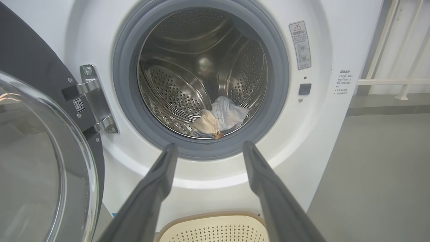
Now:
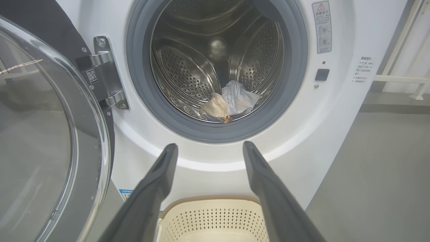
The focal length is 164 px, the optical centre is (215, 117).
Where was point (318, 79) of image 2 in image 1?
[301, 93]
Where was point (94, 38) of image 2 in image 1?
[81, 67]
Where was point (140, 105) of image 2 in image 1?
[129, 127]
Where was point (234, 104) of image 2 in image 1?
[224, 120]
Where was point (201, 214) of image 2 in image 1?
[198, 233]
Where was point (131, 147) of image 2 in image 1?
[122, 171]
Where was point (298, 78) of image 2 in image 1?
[283, 93]
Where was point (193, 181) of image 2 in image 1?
[188, 200]
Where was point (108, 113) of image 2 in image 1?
[96, 139]
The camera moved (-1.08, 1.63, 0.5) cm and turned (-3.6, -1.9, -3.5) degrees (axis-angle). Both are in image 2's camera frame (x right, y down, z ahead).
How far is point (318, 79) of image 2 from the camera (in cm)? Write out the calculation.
In image 1: (301, 93)
Lens distortion: small
With the camera's turn undone = (301, 93) rotated by (3.6, 1.9, 3.5) degrees = (311, 87)
Shift in y = 87 - 79 = 8 px, too small to triangulate
Depth ≈ 30.2 cm
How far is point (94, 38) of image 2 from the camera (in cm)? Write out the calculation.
In image 1: (81, 67)
Lens distortion: too large to triangulate
Depth ≈ 26.3 cm
